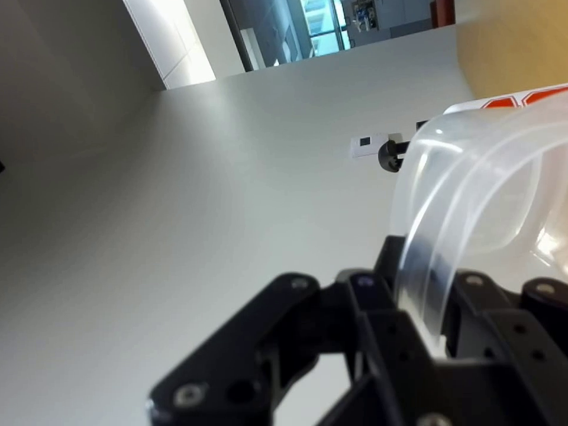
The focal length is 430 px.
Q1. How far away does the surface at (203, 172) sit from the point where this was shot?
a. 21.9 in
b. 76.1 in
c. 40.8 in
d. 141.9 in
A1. c.

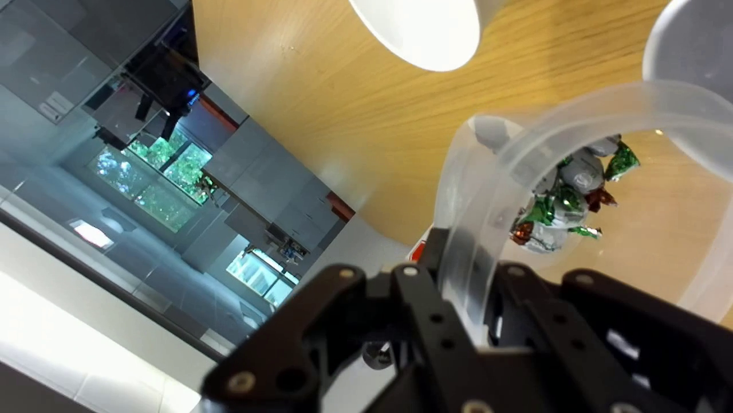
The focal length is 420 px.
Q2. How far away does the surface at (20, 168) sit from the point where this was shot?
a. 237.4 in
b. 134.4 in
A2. b.

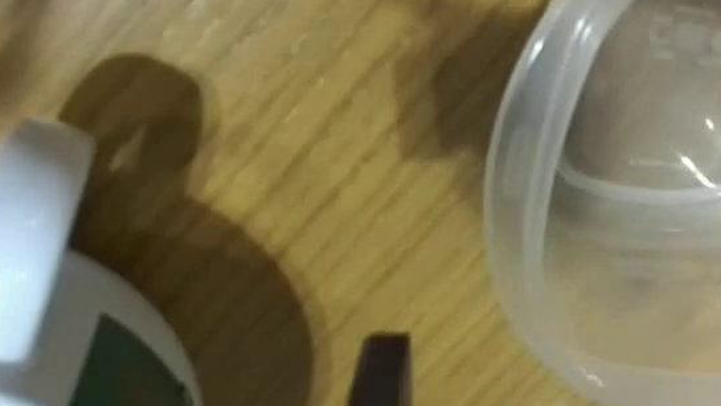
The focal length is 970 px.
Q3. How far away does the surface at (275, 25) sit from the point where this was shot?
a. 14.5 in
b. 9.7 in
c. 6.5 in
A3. b.

